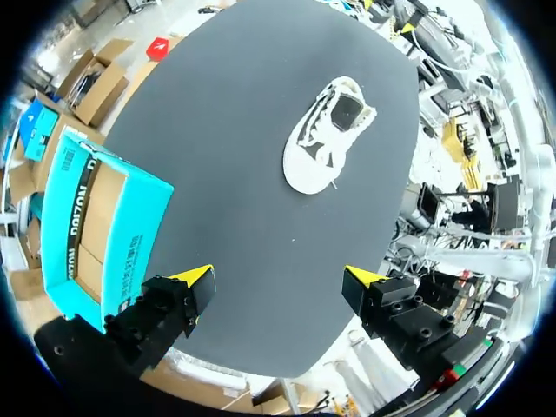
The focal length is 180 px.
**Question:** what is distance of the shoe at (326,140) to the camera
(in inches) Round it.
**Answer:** Approximately 10 in.

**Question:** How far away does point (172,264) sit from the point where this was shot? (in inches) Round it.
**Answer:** 11 in or so.

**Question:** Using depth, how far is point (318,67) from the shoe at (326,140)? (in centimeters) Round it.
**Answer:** My estimate is 24 cm.

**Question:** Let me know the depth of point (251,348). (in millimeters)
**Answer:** Estimated at 309 mm.

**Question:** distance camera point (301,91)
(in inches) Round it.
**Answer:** Estimated at 13 in.

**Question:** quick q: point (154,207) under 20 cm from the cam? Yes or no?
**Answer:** No.

